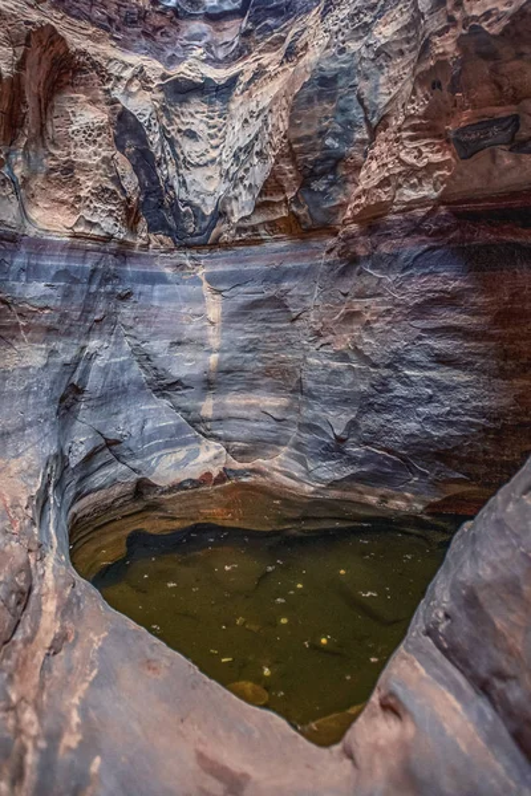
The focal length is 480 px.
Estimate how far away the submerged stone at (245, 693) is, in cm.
219.7
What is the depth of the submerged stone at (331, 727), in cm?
195.2
